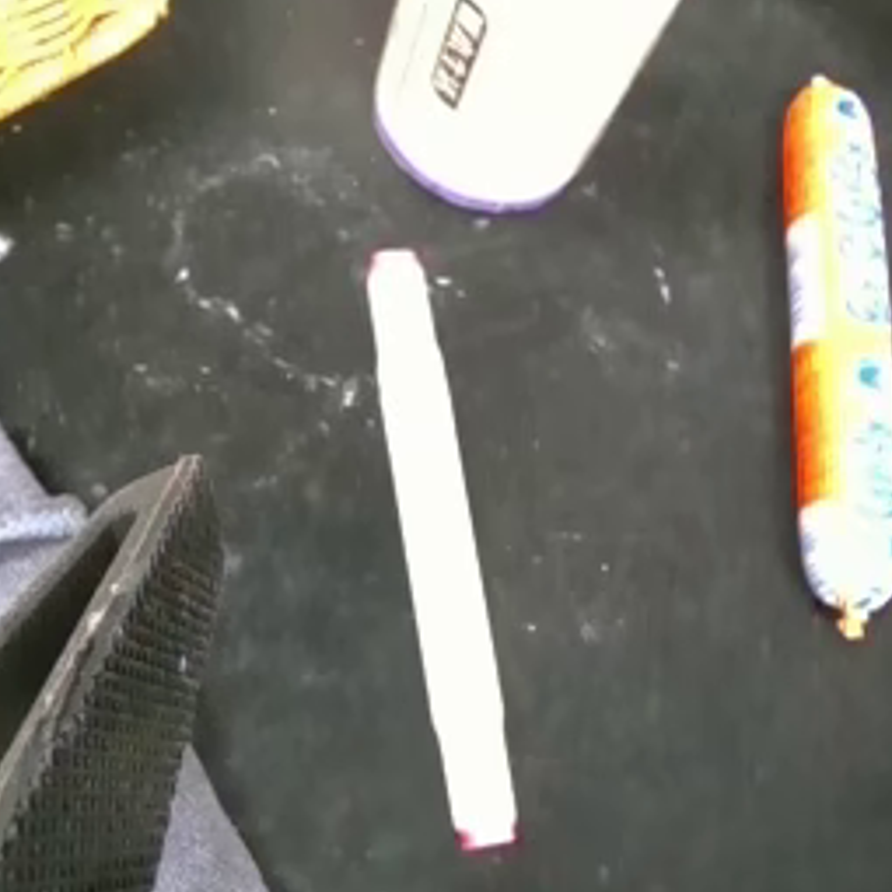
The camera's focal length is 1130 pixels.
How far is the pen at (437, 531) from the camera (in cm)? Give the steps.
Physical span ≈ 15.7 cm
Opposite edges: (390, 249), (490, 849)
Span in the image = √((490 - 390)² + (849 - 249)²) = 608 px
Depth = focal length × physical span / span in the image = 1130 × 15.7 / 608 = 29.2 cm
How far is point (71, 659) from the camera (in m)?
0.09
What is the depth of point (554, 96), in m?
0.28
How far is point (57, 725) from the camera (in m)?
0.08
